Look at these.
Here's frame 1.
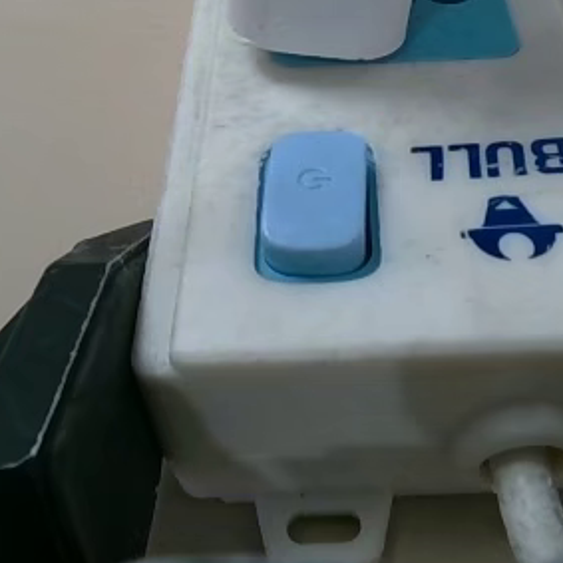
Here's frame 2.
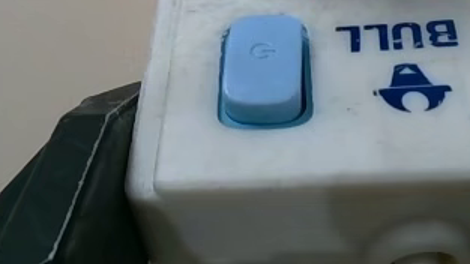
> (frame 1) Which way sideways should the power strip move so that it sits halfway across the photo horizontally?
left
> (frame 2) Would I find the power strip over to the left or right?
right
